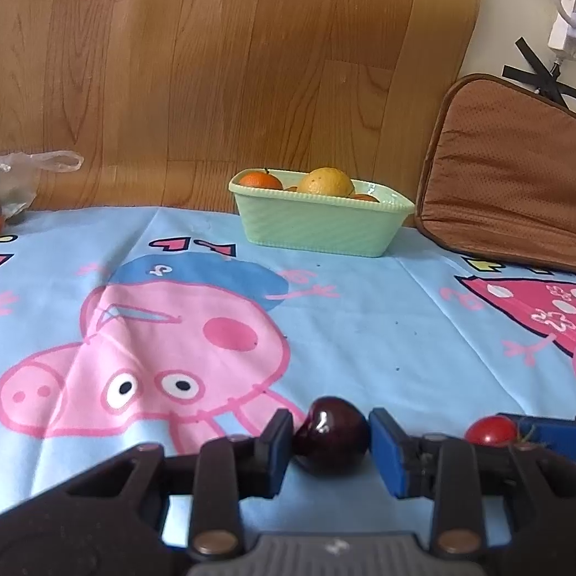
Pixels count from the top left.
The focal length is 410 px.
The pale green basket near (278, 218) sits 346 mm from the camera.
The width across the dark cherry near (331, 443) works out to 26 mm.
Looking at the brown cushion near (518, 176) and the wood-grain board near (183, 66), the one further back is the brown cushion.
